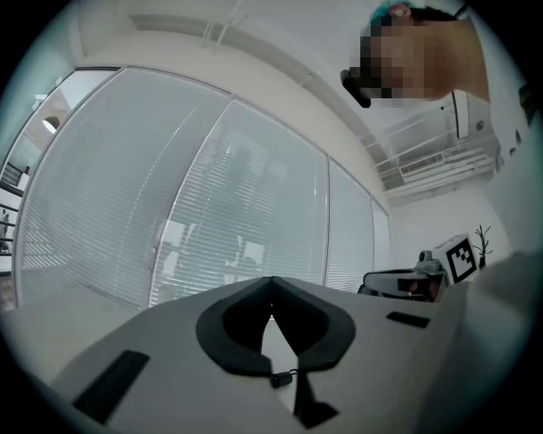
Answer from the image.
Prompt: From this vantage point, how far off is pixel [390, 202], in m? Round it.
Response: 2.52 m.

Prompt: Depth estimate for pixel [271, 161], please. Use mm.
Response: 921 mm.

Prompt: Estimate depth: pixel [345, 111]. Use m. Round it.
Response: 1.75 m.

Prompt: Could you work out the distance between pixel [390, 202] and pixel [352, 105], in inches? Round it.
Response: 92 in.

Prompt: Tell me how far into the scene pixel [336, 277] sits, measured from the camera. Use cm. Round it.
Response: 106 cm.

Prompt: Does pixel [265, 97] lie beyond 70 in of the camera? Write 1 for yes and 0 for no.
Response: 0

